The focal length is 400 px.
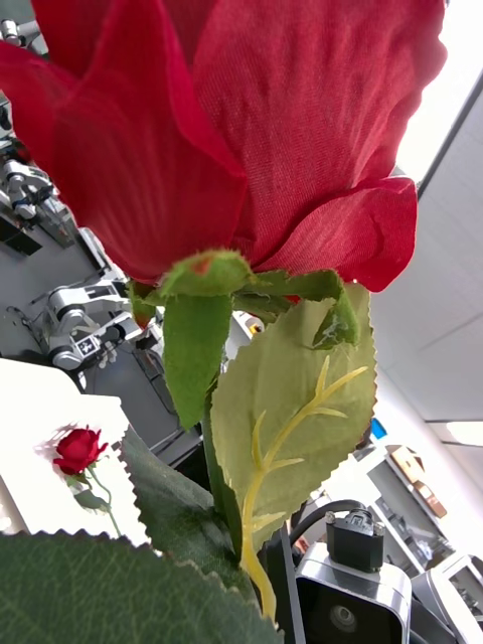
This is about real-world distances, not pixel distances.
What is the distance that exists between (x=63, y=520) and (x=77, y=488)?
85 millimetres

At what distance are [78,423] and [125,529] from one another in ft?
0.72

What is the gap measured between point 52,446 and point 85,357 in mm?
1309

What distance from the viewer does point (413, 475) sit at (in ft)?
17.15

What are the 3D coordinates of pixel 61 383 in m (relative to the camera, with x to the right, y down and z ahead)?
(-0.403, 0.140, 0.893)

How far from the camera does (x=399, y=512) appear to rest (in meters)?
5.09

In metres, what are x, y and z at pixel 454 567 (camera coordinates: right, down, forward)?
(2.665, 3.040, 4.837)

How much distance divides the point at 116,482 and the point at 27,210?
11.582ft

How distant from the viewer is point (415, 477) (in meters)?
5.21

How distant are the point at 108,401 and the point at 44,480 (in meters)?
0.17

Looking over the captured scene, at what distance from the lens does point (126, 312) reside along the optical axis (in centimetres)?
221.1

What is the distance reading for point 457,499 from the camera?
513.6cm

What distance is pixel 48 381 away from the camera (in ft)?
2.75

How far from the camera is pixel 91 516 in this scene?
654 millimetres

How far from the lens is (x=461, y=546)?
4920mm

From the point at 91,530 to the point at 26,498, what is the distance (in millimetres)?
137

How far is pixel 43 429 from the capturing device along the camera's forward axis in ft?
1.97

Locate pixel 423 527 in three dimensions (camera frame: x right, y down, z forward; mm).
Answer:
(2362, 2647, 5023)
